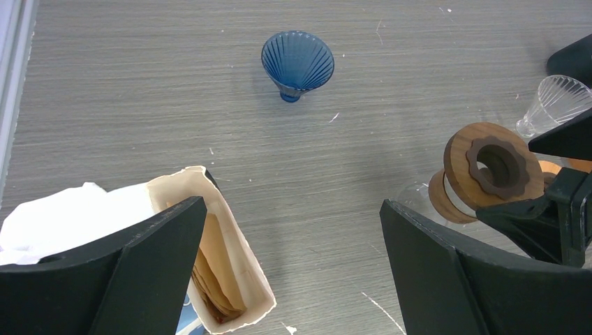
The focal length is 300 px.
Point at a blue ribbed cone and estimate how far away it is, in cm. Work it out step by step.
Location: (297, 56)
Endpoints: (281, 33), (314, 88)
Size in the image = √((314 - 281)² + (88 - 33)²) = 64 px
Real size ≈ 8.4 cm
Depth = focal length × real size / size in the image = 300 × 8.4 / 64 = 39.4 cm
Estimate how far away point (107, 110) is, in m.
0.410
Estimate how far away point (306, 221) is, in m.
0.394
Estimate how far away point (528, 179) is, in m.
0.291
